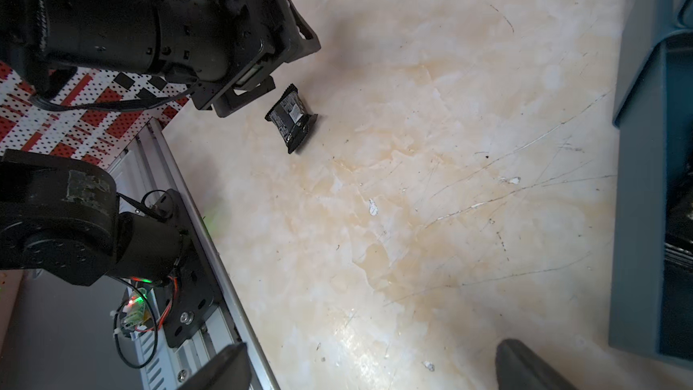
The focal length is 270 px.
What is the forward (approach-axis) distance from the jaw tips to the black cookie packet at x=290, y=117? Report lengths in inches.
10.3 inches
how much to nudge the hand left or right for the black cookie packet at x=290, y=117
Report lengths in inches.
left by 3.7 inches
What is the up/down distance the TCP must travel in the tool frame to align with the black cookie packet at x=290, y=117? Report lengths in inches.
up by 1.5 inches
